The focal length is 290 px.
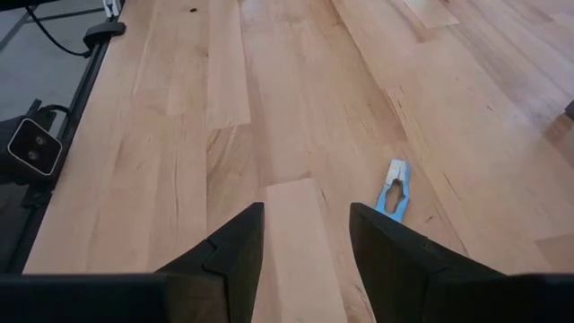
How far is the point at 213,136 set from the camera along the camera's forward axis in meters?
0.294

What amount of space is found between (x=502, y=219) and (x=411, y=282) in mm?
195

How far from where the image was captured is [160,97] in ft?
1.113

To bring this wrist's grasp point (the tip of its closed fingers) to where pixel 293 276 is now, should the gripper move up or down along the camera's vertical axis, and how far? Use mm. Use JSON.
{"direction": "down", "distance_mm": 61}

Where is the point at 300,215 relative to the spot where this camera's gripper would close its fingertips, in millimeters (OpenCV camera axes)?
(2, 23, 122)

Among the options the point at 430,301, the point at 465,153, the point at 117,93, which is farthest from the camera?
the point at 117,93

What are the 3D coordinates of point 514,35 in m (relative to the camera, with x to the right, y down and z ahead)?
(0.268, -0.149, 0.334)

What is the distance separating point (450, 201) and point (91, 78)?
0.436m

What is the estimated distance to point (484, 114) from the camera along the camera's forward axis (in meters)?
0.271

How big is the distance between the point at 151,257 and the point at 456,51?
0.376 metres

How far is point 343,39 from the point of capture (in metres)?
0.366

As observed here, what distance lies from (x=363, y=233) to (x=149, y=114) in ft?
0.988

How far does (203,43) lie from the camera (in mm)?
396

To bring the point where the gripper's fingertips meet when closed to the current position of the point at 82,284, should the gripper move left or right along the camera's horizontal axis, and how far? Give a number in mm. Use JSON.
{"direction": "left", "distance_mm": 35}

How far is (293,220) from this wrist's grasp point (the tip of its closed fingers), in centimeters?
12.4

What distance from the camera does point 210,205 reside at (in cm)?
24.7

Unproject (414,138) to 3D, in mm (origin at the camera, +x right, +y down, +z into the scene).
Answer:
(119, -23, 263)

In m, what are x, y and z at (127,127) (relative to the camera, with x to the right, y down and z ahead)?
(-0.171, -0.039, 0.316)

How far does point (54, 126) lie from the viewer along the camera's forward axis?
12.72 inches

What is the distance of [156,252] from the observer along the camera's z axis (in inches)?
8.96

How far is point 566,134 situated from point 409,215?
0.164 m

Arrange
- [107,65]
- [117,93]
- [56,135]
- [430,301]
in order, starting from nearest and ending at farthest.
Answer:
[430,301]
[56,135]
[117,93]
[107,65]

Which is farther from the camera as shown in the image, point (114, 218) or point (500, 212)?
point (114, 218)

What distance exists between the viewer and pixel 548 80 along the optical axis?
0.287 metres

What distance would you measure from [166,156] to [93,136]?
0.322 feet

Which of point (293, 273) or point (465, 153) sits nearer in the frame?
point (293, 273)

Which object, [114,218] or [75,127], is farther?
[75,127]
